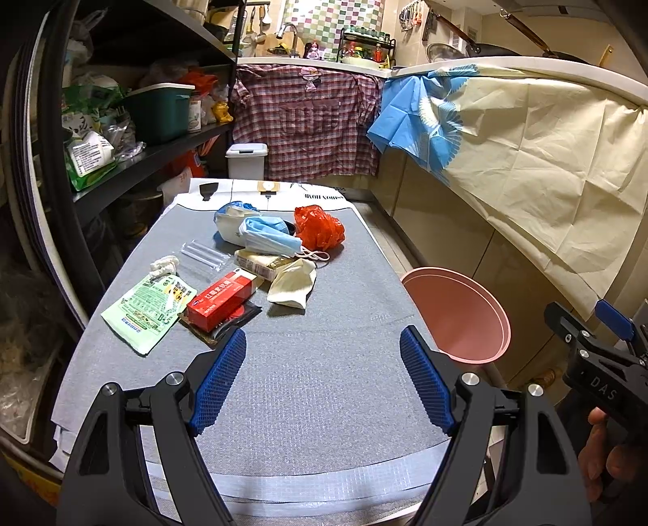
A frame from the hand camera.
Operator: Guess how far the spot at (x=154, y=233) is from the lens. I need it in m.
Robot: 0.392
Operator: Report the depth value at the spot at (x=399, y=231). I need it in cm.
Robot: 115.9
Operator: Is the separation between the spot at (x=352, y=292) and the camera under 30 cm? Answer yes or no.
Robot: No
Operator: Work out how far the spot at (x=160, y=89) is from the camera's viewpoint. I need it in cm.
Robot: 39.7
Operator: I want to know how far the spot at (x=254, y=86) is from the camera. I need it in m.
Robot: 0.990
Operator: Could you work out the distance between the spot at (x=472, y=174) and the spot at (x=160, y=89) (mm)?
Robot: 814
